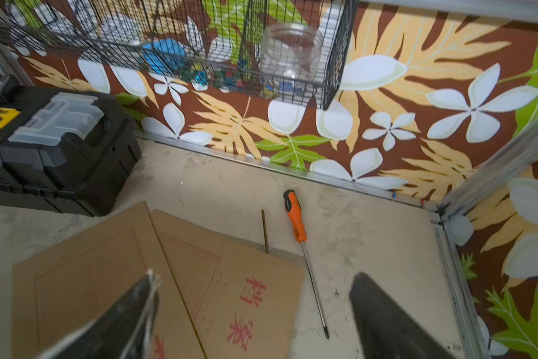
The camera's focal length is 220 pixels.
### Looking at the image, how far left or right of the fingertips is the orange screwdriver @ <292, 207> (millimetres)? Answer in JSON. Count right as positive.
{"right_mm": 83}

### If I wanted my jaws lined up with the brown paper file bag @ <239, 286>, how far would I slide sideways (millimetres)? Answer in JSON. Use signs: + is right.
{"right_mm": -25}

### How far to go forward till I'm level with the brown paper file bag @ <239, 286> (millimetres)? Answer in JSON.
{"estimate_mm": 197}

